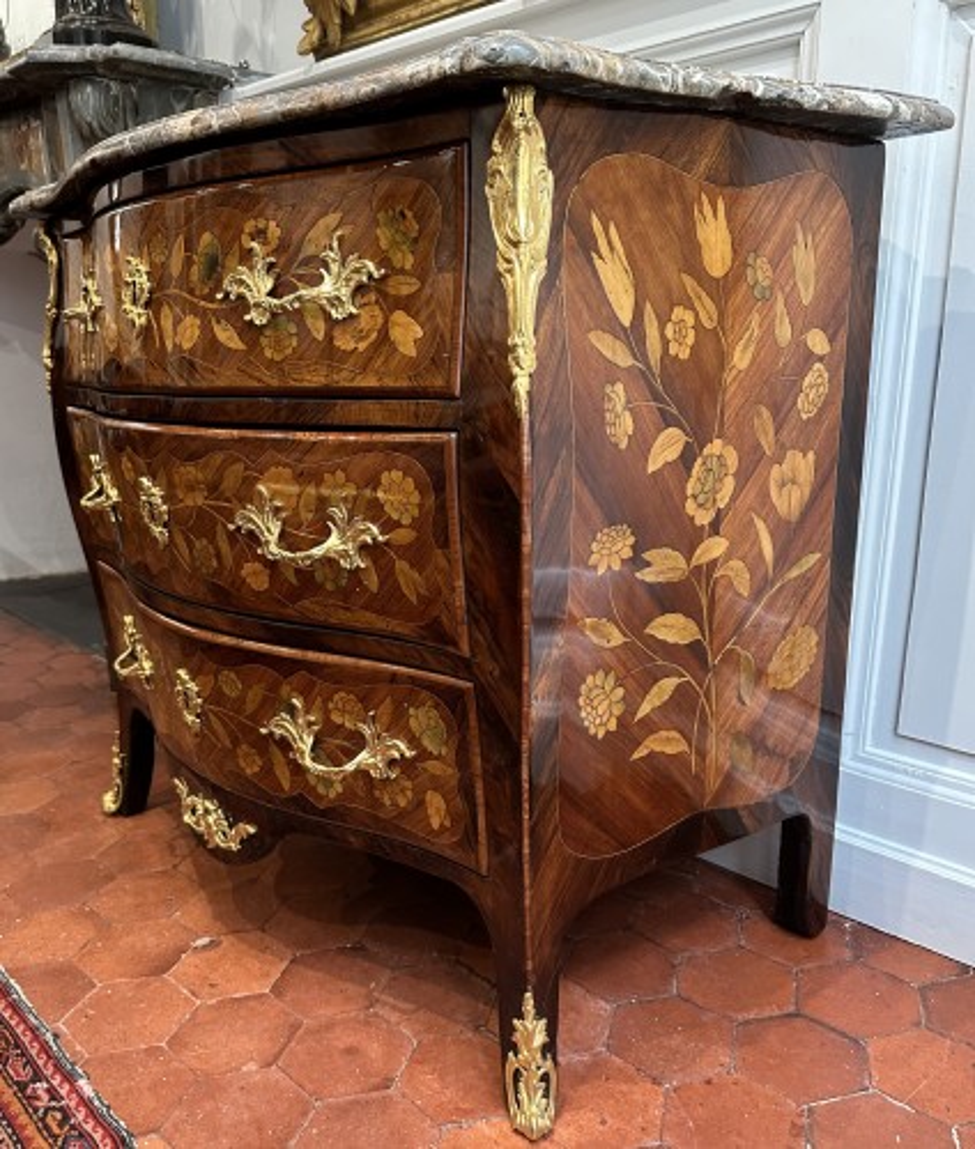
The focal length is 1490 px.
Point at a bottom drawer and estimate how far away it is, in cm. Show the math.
Location: (311, 729)
Opposite edges: (113, 646), (481, 803)
Span in pixels = √((481 − 113)² + (803 − 646)²) = 400 px
Actual span ≈ 44.6 cm
Distance from the camera = focal length × actual span ÷ span in pixels = 1490 × 44.6 ÷ 400 = 166.1 cm
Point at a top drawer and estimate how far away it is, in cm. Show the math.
Location: (279, 286)
Opposite edges: (63, 313), (463, 263)
Span in pixels = √((463 − 63)² + (313 − 263)²) = 403 px
Actual span ≈ 41.1 cm
Distance from the camera = focal length × actual span ÷ span in pixels = 1490 × 41.1 ÷ 403 = 152.0 cm
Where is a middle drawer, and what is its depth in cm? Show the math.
Location: (286, 520)
Opposite edges: (83, 474), (461, 566)
Span in pixels = √((461 − 83)² + (566 − 474)²) = 389 px
Actual span ≈ 41.3 cm
Distance from the camera = focal length × actual span ÷ span in pixels = 1490 × 41.3 ÷ 389 = 158.2 cm
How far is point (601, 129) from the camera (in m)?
1.413
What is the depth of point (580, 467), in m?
1.466
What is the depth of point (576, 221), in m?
1.415
